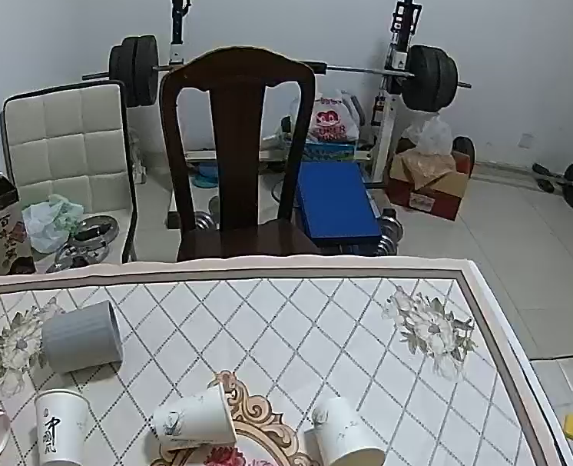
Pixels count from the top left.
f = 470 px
I want the one farther from the camera, pixel (546, 201) or pixel (27, 89). pixel (546, 201)
Which one is less deep in the scene, pixel (551, 48) or pixel (337, 251)? pixel (337, 251)
Which is farther from the spot the photo was taken from, pixel (328, 72) or pixel (233, 90)? pixel (328, 72)
